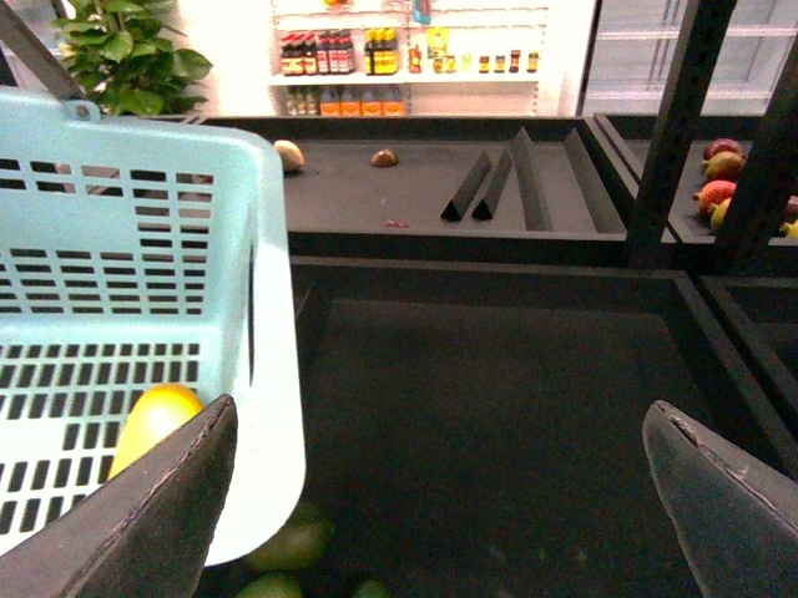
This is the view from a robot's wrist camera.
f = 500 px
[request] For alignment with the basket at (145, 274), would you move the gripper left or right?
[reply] That's left.
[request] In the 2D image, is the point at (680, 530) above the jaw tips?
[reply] No.
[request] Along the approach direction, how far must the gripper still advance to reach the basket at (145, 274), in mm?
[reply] It's 264 millimetres.
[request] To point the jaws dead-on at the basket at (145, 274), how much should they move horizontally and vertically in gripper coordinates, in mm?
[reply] The gripper should go 204 millimetres left and 100 millimetres down.
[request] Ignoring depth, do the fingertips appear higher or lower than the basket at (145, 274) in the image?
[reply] The fingertips are lower in the image.
